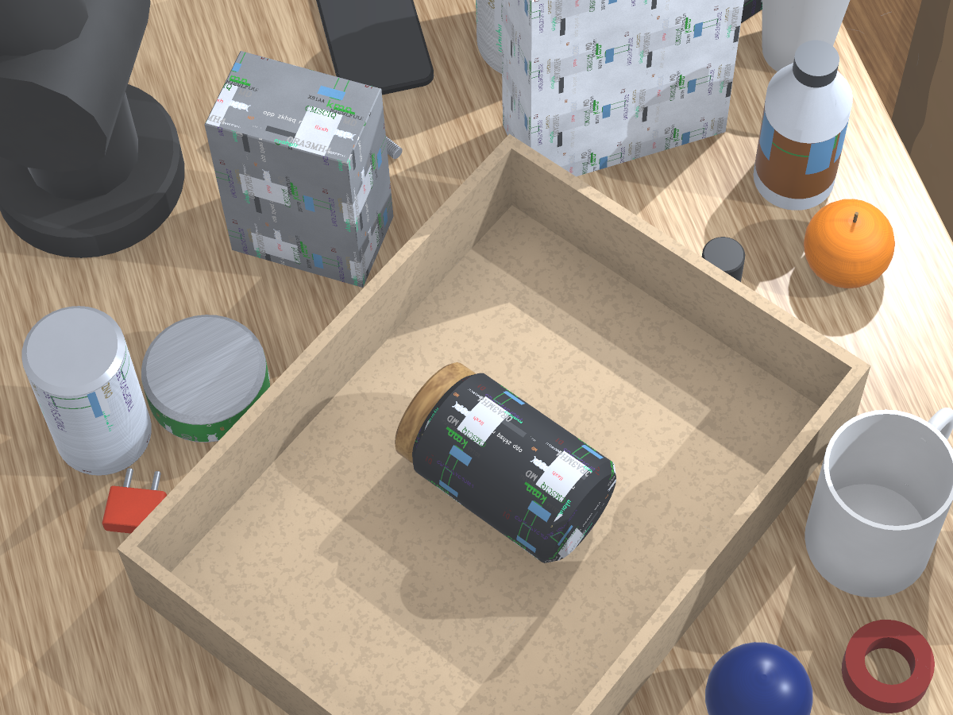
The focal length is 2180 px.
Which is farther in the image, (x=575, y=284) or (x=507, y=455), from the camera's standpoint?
(x=575, y=284)

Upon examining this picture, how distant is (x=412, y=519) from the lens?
4.783 feet

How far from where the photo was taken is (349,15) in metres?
1.657

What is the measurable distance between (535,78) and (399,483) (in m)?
0.288

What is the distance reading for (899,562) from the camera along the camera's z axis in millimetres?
1380

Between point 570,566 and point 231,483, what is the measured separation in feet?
0.756

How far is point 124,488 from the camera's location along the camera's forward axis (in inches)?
57.51

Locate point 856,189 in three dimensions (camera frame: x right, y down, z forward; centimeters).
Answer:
(27.5, -12.2, 158.2)

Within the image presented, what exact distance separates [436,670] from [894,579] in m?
0.301

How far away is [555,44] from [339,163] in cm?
16.5

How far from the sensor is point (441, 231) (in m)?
1.494

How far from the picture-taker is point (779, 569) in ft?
4.720

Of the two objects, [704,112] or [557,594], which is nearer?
[557,594]

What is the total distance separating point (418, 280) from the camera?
4.956ft

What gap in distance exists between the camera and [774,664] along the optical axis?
133.8cm

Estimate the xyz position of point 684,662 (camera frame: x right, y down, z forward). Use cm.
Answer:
(13.4, 19.7, 140.8)

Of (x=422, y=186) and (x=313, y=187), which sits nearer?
(x=313, y=187)
